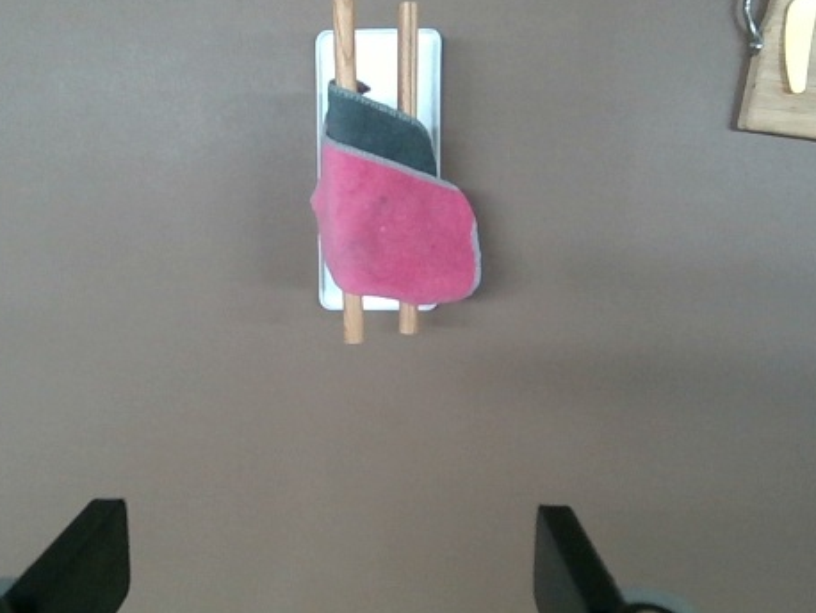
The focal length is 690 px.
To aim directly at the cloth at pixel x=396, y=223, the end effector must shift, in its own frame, up.
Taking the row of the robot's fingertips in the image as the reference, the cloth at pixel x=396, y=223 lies above it.
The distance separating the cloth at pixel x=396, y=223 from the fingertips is 0.350 m.
